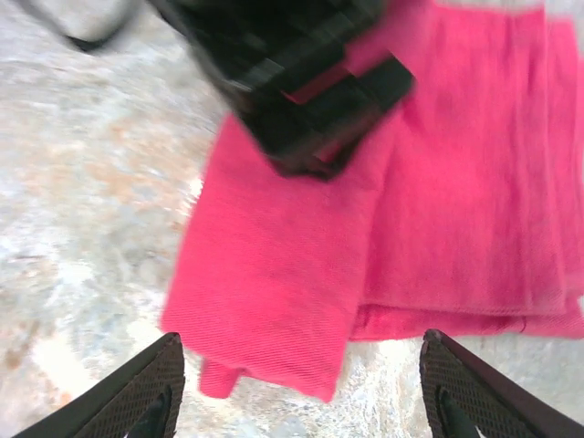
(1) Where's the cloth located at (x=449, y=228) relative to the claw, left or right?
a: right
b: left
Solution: a
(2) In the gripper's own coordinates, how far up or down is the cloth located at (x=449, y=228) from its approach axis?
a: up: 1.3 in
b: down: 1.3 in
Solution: b
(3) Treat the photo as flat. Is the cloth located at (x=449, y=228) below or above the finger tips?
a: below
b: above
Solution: b
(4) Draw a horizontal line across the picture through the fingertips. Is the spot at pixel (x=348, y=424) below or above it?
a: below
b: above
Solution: a
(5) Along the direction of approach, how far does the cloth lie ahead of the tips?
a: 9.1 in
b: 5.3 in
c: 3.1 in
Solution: b
